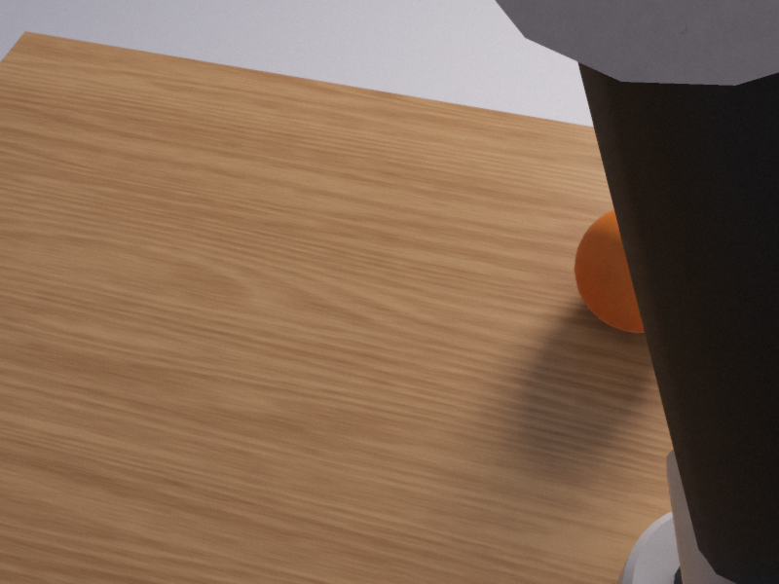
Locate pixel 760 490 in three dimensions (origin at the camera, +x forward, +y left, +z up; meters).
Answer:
(0.300, -0.116, -0.062)

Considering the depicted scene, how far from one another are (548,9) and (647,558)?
380 millimetres

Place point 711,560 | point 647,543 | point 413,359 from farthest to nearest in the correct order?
point 413,359
point 647,543
point 711,560

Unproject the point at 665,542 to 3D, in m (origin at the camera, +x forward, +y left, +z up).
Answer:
(0.476, -0.137, -0.124)

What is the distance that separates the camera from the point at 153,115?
72.6 centimetres

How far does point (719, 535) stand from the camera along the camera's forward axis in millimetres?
346

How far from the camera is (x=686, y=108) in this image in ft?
0.602

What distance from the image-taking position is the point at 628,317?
0.560 m

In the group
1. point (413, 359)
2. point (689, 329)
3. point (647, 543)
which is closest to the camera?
point (689, 329)

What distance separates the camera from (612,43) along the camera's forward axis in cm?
15.3

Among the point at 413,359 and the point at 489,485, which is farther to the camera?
the point at 413,359

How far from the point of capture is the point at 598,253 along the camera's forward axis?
56.0cm

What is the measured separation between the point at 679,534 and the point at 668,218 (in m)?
0.243

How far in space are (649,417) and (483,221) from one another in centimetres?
17.8

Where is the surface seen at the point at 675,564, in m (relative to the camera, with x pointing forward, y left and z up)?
(0.469, -0.140, -0.133)

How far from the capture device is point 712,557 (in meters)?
0.370

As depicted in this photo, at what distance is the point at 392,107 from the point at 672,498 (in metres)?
0.399

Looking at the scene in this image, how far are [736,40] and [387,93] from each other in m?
0.601

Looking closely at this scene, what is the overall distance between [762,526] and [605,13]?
0.229 m

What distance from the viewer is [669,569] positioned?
46.7 cm

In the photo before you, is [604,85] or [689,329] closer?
[604,85]

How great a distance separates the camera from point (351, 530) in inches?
20.38
